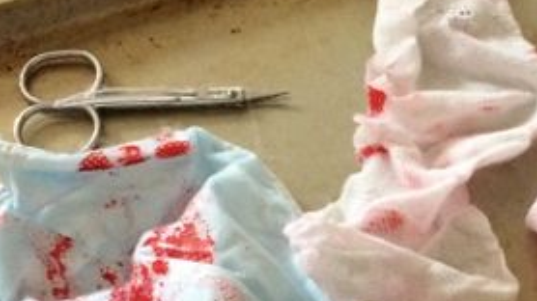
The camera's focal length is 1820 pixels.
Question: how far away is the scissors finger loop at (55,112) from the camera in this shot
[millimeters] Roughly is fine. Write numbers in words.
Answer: five hundred two millimetres

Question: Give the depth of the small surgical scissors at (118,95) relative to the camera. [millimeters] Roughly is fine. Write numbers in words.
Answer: five hundred four millimetres

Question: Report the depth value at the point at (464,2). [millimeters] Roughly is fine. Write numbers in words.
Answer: five hundred thirty-five millimetres

